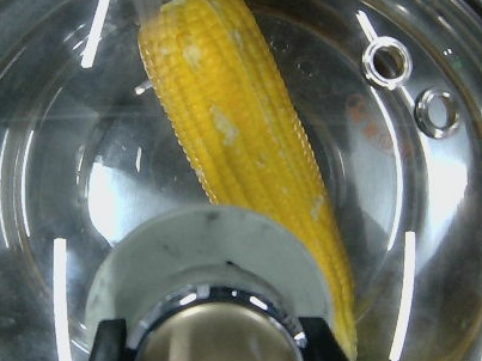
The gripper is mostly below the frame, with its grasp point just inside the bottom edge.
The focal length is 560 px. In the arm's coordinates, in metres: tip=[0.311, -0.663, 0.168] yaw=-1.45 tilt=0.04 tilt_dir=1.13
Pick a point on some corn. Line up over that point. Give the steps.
Corn: at (208, 59)
Where the gripper would land: (210, 348)
Offset right in the image ~ 0.003 m
Offset up in the image ~ 0.087 m
Image right, in the arm's axes = (cos(yaw), sin(yaw)) = (cos(-1.45), sin(-1.45)) = (0.121, -0.993)
Image up, in the arm's axes = (-sin(yaw), cos(yaw)) = (0.993, 0.121)
Move = offset right * image right + offset up * image up = 0.003 * (0.121, -0.993) + 0.087 * (0.993, 0.121) = (0.087, 0.008) m
Target = tip + move = (0.311, -0.663) + (0.087, 0.008) = (0.398, -0.655) m
Length of the move = sqrt(0.087**2 + 0.008**2) = 0.087 m
Lined up to begin with (within 0.02 m)? 0.087 >= 0.02, so no
